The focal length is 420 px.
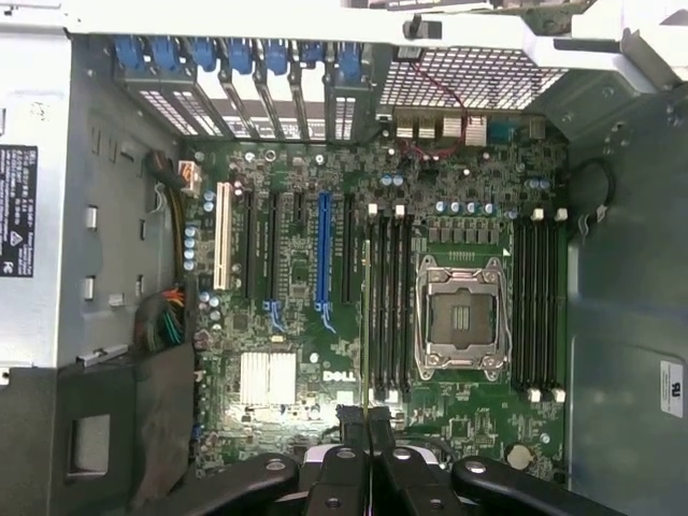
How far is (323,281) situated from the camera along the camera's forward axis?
346mm

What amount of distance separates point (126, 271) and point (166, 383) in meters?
0.077

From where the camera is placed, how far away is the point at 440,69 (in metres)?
0.260

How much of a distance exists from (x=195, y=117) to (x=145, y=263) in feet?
0.362

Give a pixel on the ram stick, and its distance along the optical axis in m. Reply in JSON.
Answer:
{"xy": [364, 324], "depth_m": 0.328}

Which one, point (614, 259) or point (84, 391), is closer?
point (84, 391)

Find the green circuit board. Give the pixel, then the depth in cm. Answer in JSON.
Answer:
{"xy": [474, 430], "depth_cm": 35.2}

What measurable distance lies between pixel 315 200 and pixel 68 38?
195mm

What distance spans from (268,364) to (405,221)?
16.2 centimetres

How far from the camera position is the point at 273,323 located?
33.8 centimetres

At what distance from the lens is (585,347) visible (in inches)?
13.11

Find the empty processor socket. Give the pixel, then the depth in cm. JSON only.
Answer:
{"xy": [461, 321], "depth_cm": 35.1}

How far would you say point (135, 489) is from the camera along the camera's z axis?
0.235 metres

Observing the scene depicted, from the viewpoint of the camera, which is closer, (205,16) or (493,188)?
(205,16)

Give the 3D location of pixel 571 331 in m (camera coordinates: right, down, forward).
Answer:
(0.191, 0.058, 0.352)

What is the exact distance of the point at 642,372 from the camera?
0.885 ft

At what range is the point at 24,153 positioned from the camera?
0.204 meters

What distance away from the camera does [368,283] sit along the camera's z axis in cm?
34.7

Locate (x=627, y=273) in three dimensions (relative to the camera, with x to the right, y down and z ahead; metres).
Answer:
(0.195, 0.007, 0.288)

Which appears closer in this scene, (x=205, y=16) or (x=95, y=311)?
(x=205, y=16)
